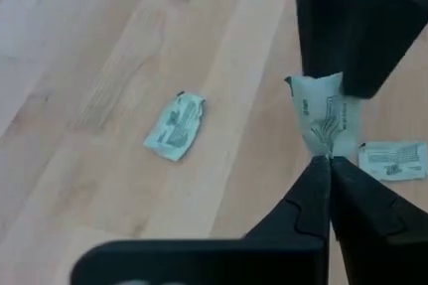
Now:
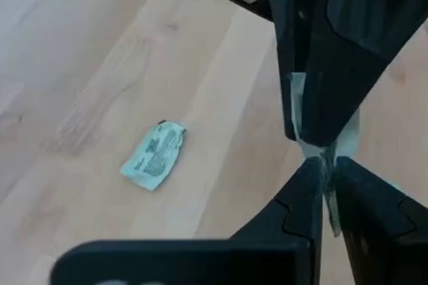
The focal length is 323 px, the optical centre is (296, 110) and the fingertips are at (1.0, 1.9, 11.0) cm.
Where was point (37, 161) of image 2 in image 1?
[65, 138]
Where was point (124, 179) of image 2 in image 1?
[148, 151]
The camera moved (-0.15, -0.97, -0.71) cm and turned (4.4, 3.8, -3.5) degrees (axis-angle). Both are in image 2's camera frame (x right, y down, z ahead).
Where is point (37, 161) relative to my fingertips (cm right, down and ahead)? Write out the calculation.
In image 1: (65, 138)
Lens distortion: small
Without the rotation = (65, 138) rotated by (-4.4, -3.8, 3.5) degrees = (27, 150)
Shift in y = 150 − 161 = -11 px
Pixels from centre = 150 − 110 = 40 px
Depth = (focal length × move down − pixels from centre × move ahead) / shift = (323 × (-0.97) − 40 × (-0.71)) / (-11) = (-313.31 − (-28.4)) / (-11) = -284.91 / (-11) = 25.9 cm
Right of the camera ≈ -21.1 cm
Down from the camera ≈ 4.1 cm
From the fingertips = (right, down, depth) − fingertips = (-21.1, 4.1, 25.9) − (1.0, 1.9, 11.0) = (-22.1, 2.2, 14.9) cm
Between the fingers? no
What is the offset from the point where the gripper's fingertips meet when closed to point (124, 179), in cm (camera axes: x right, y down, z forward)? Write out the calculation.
In image 1: (148, 151)
Lens distortion: small
Without the rotation = (148, 151) rotated by (-4.4, -3.8, 3.5) degrees = (116, 168)
Shift in y = 168 − 179 = -11 px
Pixels from centre = 168 − 110 = 58 px
Depth = (focal length × move down − pixels from centre × move ahead) / shift = (323 × (-0.97) − 58 × (-0.71)) / (-11) = (-313.31 − (-41.18)) / (-11) = -272.13 / (-11) = 24.7 cm
Right of the camera = (x − centre x) × depth / focal length = (124 − 296) × 24.7 / 323 = -13.2 cm
Down from the camera = (y − centre y) × depth / focal length = (179 − 110) × 24.7 / 323 = 5.3 cm
From the fingertips = (right, down, depth) − fingertips = (-13.2, 5.3, 24.7) − (1.0, 1.9, 11.0) = (-14.2, 3.4, 13.7) cm
Between the fingers? no
